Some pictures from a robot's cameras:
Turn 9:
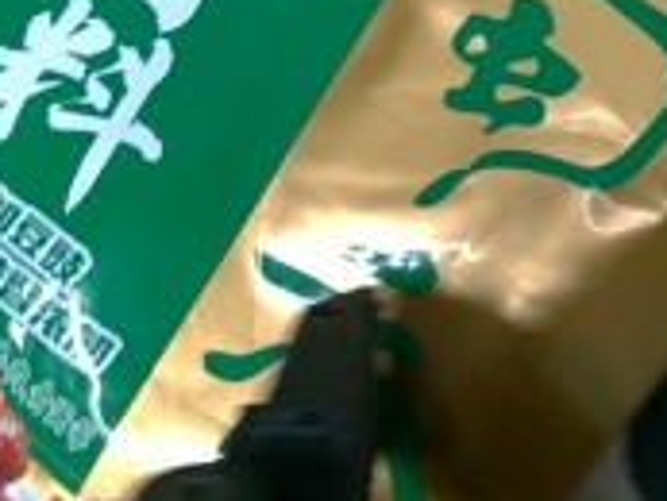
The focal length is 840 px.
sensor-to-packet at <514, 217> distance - 82 millimetres
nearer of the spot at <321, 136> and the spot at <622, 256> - the spot at <622, 256>
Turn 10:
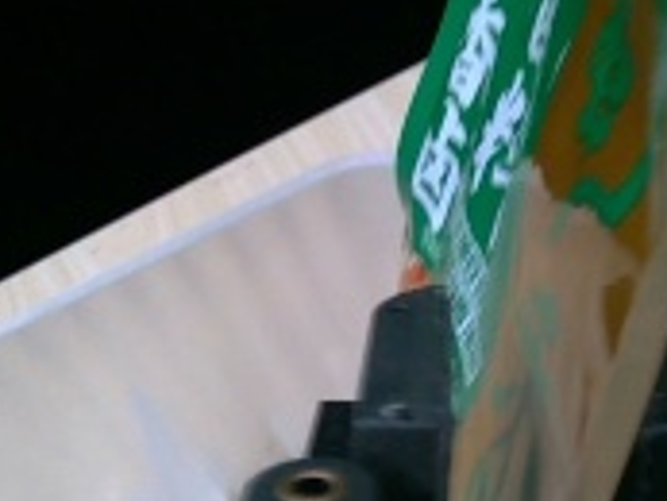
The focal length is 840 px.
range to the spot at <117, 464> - 252 millimetres
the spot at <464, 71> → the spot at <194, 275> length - 96 millimetres
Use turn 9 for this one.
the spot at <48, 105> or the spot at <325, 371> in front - the spot at <325, 371>
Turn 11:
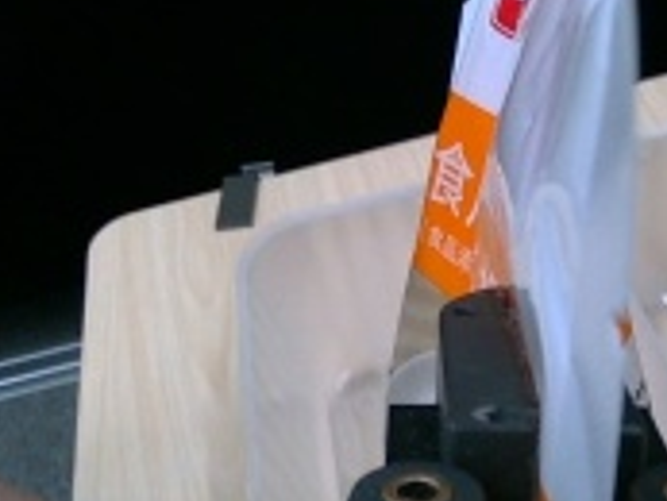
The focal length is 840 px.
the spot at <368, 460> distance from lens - 347 millimetres
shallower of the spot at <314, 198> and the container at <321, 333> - the container at <321, 333>
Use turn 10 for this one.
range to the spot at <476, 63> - 165 millimetres
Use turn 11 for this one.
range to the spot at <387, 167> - 486 millimetres
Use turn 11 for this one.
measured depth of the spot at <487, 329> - 97 millimetres
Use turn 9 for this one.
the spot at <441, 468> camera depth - 88 millimetres
